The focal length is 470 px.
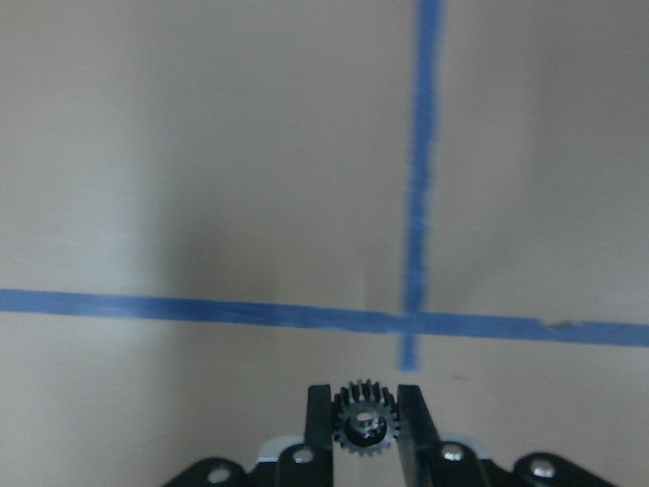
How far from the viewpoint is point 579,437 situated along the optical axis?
8.40 inches

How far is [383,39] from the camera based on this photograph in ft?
0.593

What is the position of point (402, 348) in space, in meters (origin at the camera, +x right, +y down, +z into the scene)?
(0.033, 0.045, 0.206)

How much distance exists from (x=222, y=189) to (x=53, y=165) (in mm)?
70

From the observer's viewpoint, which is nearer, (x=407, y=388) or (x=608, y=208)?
(x=407, y=388)

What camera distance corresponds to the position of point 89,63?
0.607ft

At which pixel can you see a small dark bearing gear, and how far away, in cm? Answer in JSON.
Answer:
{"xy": [366, 426], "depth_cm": 13.2}

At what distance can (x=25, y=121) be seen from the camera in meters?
0.190

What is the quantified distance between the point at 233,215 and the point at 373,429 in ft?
0.344

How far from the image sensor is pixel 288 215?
0.641 feet

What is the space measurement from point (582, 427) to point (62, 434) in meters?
0.239

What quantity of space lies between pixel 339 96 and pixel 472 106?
5.2cm

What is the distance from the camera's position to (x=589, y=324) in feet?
0.664

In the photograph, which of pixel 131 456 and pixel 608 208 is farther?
pixel 131 456

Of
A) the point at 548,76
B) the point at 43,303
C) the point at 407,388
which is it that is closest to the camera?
the point at 407,388

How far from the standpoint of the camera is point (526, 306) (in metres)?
0.201

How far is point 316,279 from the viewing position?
0.658 feet

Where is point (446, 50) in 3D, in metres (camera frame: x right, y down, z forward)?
(0.046, -0.075, 0.181)
